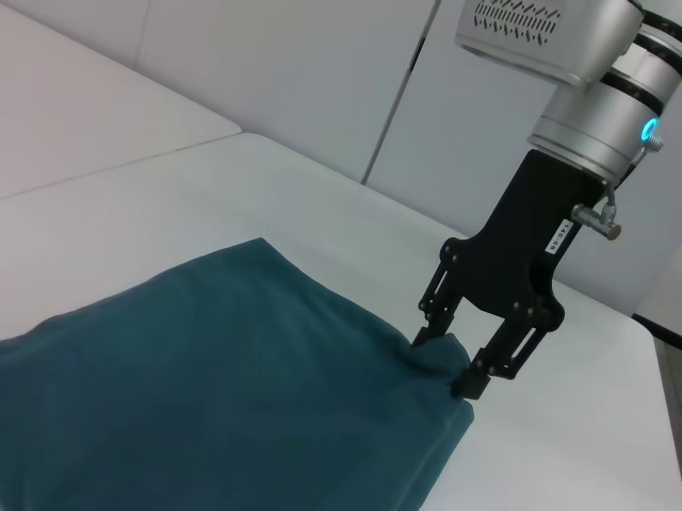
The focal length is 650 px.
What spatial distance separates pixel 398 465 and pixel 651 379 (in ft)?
1.212

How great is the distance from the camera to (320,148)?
2.836 ft

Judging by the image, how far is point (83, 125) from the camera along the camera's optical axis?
2.299ft

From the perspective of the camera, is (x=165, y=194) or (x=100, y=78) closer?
(x=165, y=194)

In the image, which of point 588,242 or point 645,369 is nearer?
point 645,369

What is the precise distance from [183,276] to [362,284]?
17.7cm

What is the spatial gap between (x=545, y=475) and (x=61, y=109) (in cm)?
60.4

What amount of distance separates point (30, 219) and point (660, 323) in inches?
88.50

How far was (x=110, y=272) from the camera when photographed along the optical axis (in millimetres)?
485

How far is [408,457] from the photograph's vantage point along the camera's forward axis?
1.350 feet

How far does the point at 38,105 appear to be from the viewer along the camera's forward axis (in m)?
0.700

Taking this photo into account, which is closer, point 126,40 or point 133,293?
point 133,293

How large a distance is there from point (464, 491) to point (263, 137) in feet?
1.917

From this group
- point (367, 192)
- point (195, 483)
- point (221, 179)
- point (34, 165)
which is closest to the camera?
point (195, 483)

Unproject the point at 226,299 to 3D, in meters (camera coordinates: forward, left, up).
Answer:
(0.502, 0.083, -0.031)

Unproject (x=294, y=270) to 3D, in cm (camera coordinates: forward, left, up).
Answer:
(56.9, 3.4, -1.0)

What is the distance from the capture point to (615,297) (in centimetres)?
79.1

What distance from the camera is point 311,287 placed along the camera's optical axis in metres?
0.554

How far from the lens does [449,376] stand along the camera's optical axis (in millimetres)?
474

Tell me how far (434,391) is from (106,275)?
0.255 meters

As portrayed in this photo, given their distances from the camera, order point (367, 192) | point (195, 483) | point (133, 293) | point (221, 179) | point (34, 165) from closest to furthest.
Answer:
point (195, 483) < point (133, 293) < point (34, 165) < point (221, 179) < point (367, 192)

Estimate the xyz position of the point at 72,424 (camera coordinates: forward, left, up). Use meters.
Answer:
(0.351, 0.140, -0.089)

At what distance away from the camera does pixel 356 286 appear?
603 mm
